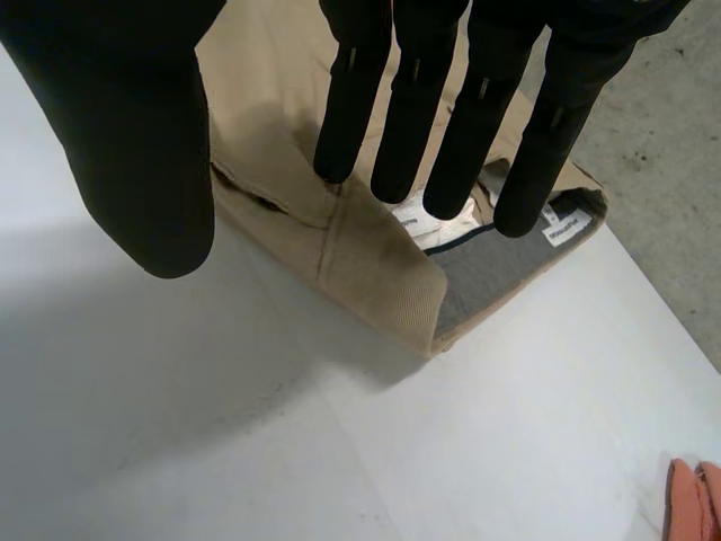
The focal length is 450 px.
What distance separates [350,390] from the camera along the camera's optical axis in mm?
156

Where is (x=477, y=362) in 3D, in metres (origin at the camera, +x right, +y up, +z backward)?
(0.058, -0.046, -0.214)

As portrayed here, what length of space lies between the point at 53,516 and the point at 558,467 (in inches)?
8.23

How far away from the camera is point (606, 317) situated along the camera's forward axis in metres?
0.362

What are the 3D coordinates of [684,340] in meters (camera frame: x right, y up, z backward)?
(0.371, -0.084, -0.497)

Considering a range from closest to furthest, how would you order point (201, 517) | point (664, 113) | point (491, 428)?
point (201, 517), point (491, 428), point (664, 113)

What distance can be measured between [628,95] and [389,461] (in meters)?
0.549

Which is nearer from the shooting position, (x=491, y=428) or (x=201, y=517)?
(x=201, y=517)

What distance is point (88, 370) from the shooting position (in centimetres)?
11.0

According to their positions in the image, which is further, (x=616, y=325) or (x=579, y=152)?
(x=579, y=152)

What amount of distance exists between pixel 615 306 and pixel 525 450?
0.246 metres

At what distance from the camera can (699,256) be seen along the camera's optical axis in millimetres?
517

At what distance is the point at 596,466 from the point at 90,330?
0.252 metres

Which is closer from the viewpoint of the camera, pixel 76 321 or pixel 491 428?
pixel 76 321

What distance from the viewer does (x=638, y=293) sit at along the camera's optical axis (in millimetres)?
471

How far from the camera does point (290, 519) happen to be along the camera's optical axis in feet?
0.400

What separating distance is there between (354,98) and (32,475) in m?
0.132

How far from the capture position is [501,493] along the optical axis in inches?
7.15

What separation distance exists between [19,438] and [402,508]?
0.364ft

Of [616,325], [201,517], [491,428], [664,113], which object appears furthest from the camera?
[664,113]

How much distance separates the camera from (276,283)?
15.9 cm

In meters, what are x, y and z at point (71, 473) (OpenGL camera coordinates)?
(-0.064, -0.046, -0.098)

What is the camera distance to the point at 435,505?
0.156 m
